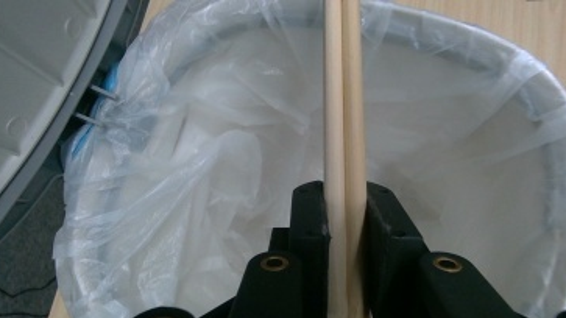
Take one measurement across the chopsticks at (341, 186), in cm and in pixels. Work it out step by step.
Actual size: about 1.2 cm
Opposite edges: (325, 187), (366, 186)
Size in pixels = sqrt((366 - 325)^2 + (187 - 186)^2) = 41 px
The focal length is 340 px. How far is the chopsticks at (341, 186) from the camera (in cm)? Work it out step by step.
Distance from the camera = focal length * actual size / size in pixels = 340 * 1.2 / 41 = 10.0 cm
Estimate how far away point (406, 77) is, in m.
0.18
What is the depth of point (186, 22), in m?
0.17
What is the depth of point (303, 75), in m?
0.21
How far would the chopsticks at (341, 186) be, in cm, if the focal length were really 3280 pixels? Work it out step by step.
Distance from the camera = focal length * actual size / size in pixels = 3280 * 1.2 / 41 = 96.0 cm
